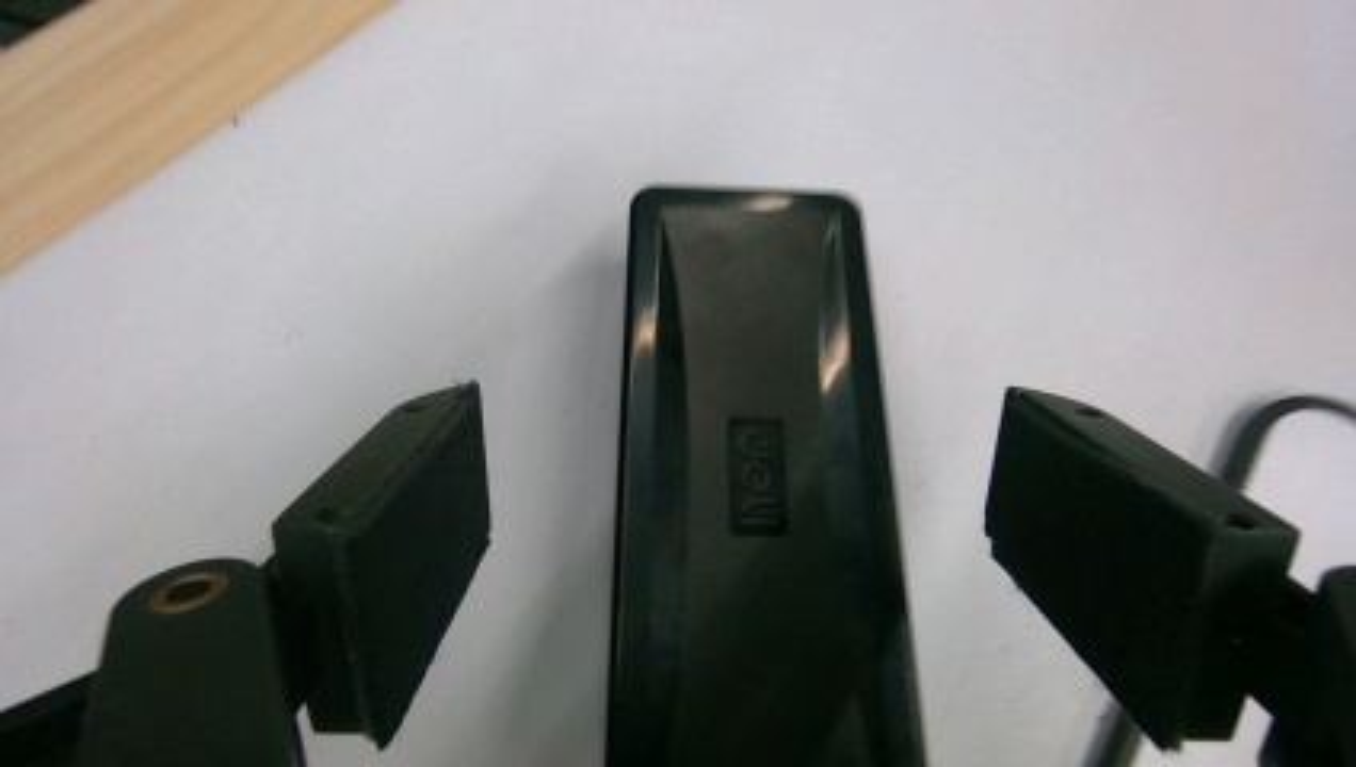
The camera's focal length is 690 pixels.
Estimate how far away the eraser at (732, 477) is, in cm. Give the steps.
Physical size ≈ 4.7 cm
Endpoints: (622, 477), (890, 477)
Size in the image = 890 - 622 = 268 px
Distance from the camera = focal length * physical size / size in the image = 690 * 4.7 / 268 = 12.1 cm
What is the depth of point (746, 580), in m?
0.11
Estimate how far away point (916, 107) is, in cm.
19.9
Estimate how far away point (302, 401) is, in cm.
15.4
